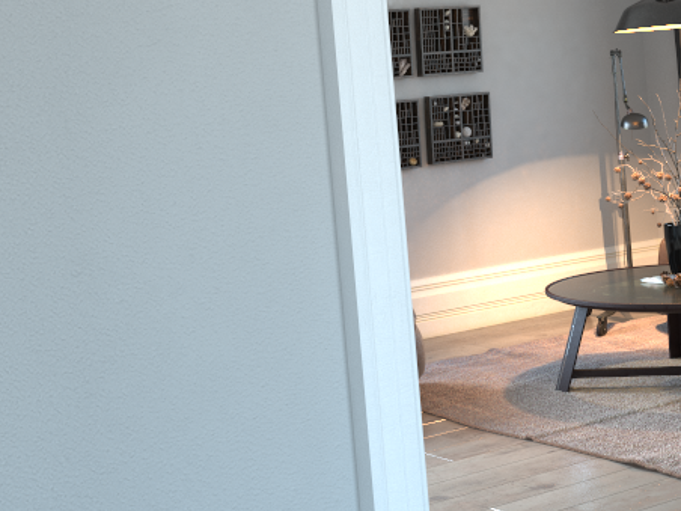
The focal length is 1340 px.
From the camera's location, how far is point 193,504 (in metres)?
2.11

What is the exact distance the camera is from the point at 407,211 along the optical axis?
26.5 ft

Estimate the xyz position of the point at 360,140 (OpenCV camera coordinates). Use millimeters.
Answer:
(34, -191, 2222)

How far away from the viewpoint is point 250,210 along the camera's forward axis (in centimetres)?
214

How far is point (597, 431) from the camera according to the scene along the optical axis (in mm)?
5604

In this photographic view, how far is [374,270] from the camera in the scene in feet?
7.38

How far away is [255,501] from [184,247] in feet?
1.40

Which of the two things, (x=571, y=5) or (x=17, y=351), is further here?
(x=571, y=5)

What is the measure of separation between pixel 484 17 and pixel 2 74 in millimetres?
6699

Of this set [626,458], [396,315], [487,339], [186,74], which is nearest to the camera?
[186,74]

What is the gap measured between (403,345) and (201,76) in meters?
0.58

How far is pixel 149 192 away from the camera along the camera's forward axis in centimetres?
204

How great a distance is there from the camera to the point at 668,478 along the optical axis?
493 cm

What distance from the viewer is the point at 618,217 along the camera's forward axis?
29.6 ft

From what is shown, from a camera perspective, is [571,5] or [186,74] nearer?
[186,74]

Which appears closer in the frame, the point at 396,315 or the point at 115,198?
the point at 115,198

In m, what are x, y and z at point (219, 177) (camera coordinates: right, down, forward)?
(-0.19, -0.12, 2.10)

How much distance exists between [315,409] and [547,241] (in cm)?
662

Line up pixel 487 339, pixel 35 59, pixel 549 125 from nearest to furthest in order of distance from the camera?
1. pixel 35 59
2. pixel 487 339
3. pixel 549 125

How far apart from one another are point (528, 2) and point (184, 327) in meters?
6.82

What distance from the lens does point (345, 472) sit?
226cm

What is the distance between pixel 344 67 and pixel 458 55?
6.16 metres

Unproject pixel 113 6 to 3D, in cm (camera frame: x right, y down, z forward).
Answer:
(-34, -38, 199)
